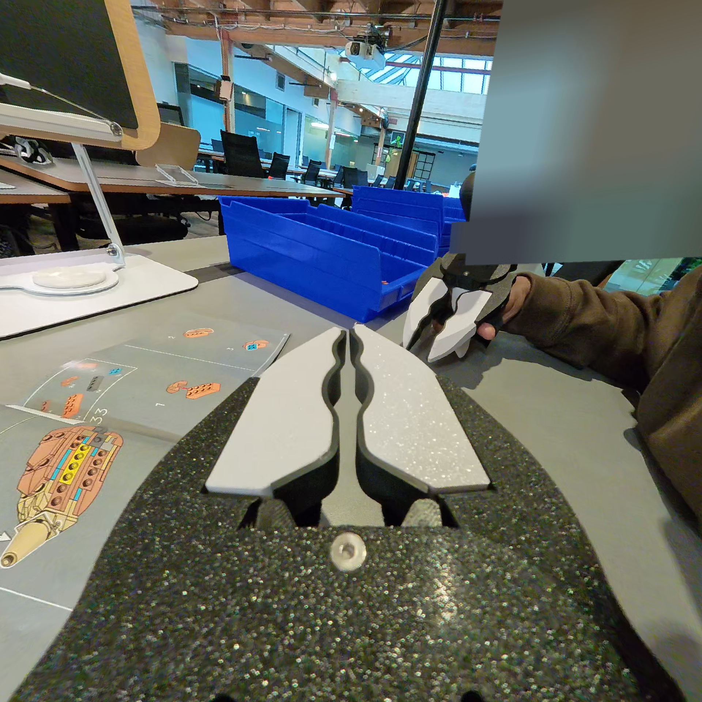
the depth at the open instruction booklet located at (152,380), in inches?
8.3 inches.
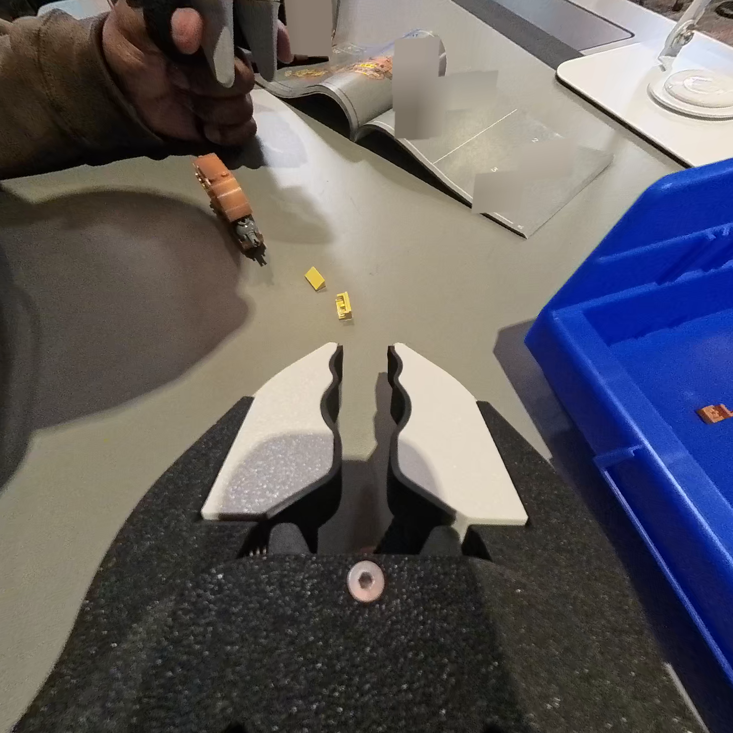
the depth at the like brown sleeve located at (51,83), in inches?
9.3 inches.
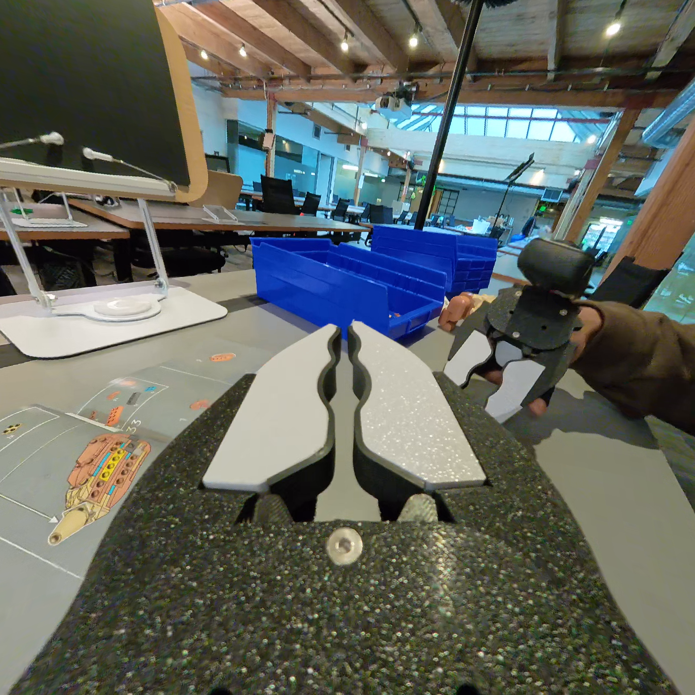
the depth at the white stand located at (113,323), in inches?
14.3 inches.
